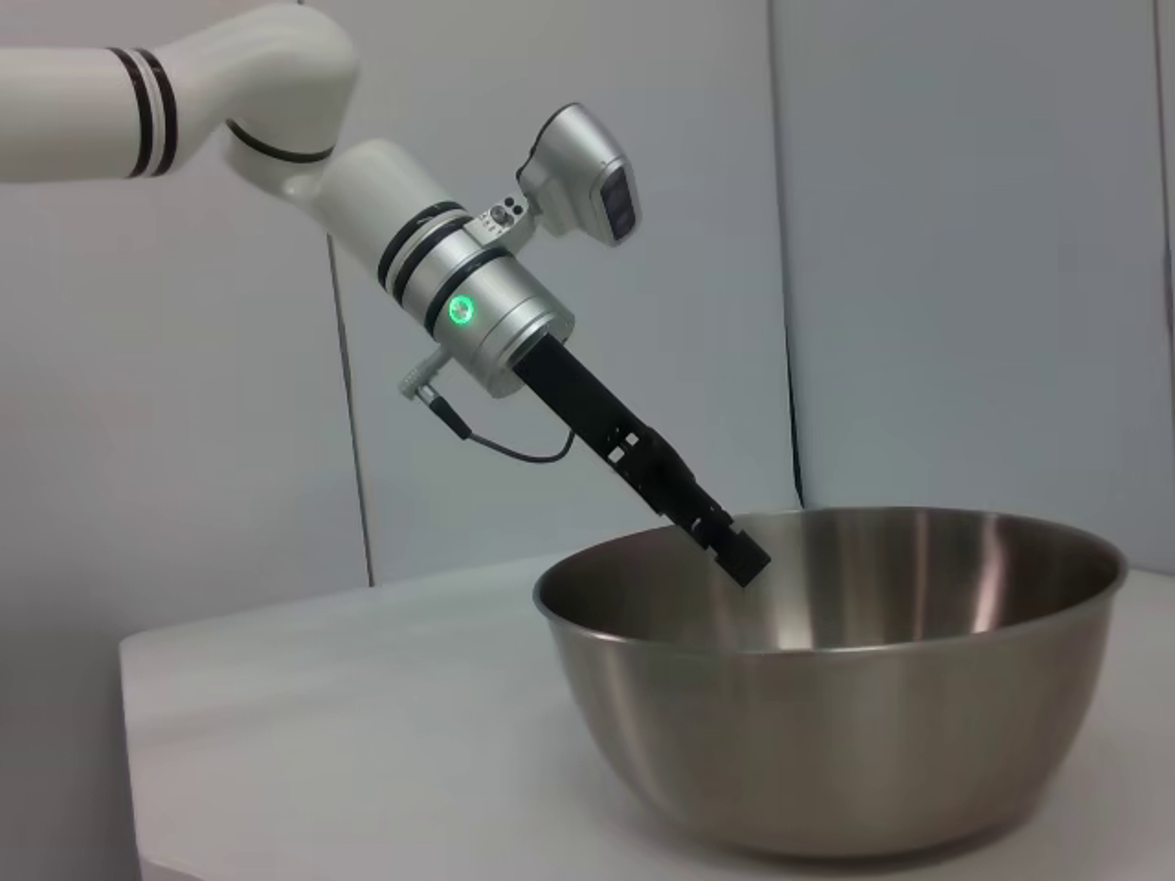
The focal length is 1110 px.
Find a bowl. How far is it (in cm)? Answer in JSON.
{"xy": [874, 702], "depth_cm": 34.3}
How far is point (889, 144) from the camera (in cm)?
86.3
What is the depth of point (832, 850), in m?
0.37
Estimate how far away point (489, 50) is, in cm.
87.5
